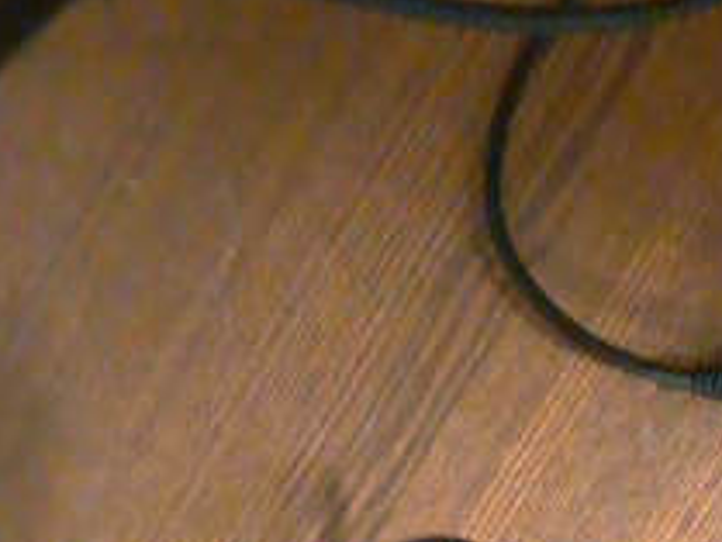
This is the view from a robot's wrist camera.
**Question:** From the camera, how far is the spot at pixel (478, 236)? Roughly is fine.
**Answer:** That's 37 cm.

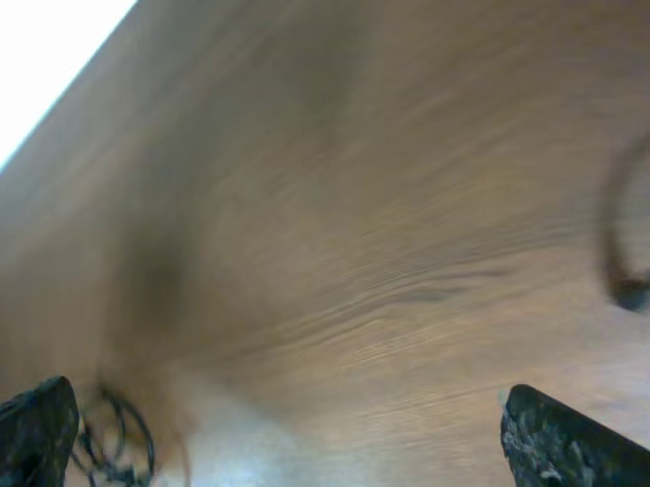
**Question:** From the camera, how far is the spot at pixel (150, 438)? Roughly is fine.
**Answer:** That's 52 cm.

